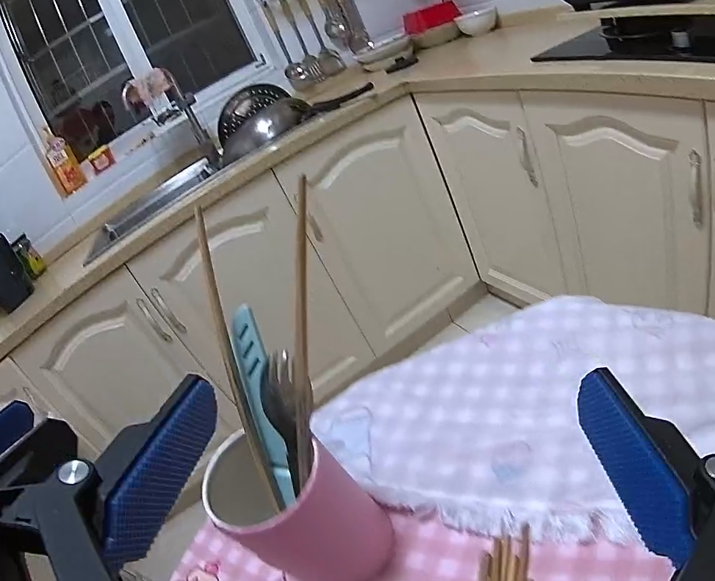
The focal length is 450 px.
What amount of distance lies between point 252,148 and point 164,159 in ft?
1.666

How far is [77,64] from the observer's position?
4.122ft

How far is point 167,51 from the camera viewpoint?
1.385m

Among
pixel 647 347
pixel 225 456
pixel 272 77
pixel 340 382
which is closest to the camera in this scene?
pixel 225 456

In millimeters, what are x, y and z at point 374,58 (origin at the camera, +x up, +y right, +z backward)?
(825, 49, -1472)

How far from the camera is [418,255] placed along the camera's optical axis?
1.342 m

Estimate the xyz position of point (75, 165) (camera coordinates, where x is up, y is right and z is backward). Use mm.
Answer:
(406, -1004, -1330)

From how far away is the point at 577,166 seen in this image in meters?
0.788

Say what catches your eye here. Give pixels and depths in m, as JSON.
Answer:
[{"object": "white fringed cloth", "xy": [541, 382], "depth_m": 0.329}]

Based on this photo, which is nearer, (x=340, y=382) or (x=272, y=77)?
(x=340, y=382)

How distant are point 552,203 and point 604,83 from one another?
35.9cm

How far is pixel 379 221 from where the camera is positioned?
123.9cm

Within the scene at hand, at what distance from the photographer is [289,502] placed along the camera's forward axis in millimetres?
261

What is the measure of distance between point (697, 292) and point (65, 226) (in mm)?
1825

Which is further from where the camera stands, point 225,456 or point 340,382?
point 340,382

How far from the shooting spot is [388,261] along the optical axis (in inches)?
51.24

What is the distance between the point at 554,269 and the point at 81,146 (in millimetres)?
1613

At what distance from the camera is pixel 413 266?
53.16 inches
